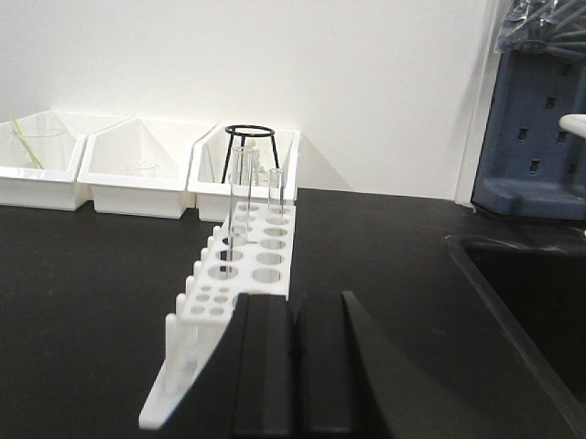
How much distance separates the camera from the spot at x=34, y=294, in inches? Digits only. 18.6
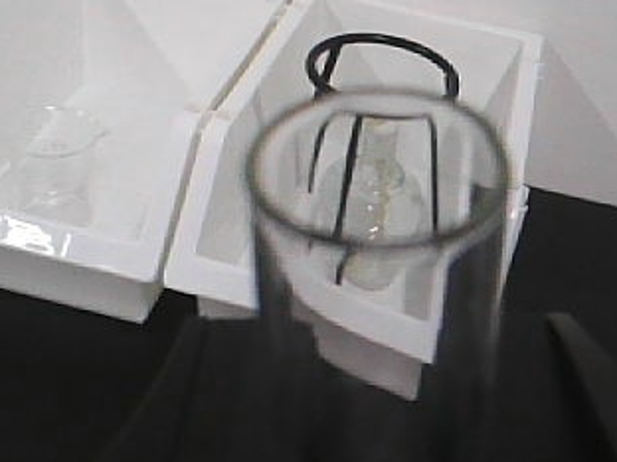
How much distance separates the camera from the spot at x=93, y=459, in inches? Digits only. 18.0
